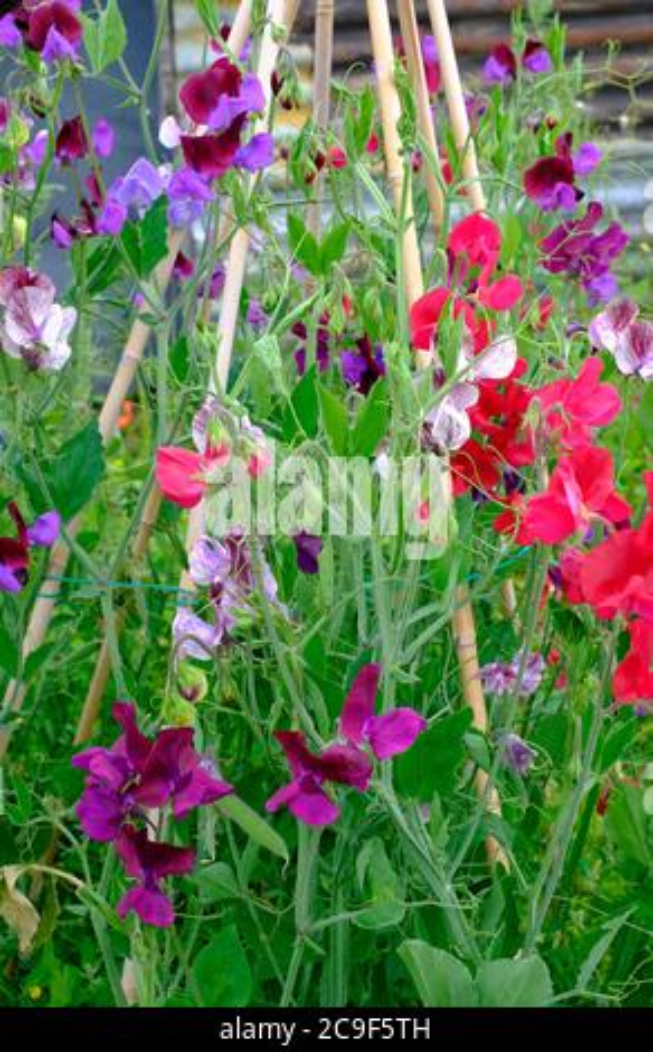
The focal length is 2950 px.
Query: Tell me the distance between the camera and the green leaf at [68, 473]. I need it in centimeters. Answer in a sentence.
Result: Judging by eye, the green leaf at [68, 473] is 150 centimeters from the camera.
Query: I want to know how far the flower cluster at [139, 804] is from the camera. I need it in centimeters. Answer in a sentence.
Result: Relative to the camera, the flower cluster at [139, 804] sits at a depth of 133 centimeters.
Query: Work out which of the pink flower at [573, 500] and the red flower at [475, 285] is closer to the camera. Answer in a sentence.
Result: Between the pink flower at [573, 500] and the red flower at [475, 285], the lens is nearest to the pink flower.
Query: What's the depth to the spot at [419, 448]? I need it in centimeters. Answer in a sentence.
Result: Along the camera's viewing axis, the spot at [419, 448] is 128 centimeters out.
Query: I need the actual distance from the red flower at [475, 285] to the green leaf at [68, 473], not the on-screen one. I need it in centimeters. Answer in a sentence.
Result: The vector from the red flower at [475, 285] to the green leaf at [68, 473] has a length of 24 centimeters.
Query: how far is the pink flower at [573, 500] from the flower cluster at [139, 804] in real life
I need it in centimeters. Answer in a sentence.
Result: The straight-line distance between the flower cluster at [139, 804] and the pink flower at [573, 500] is 24 centimeters.
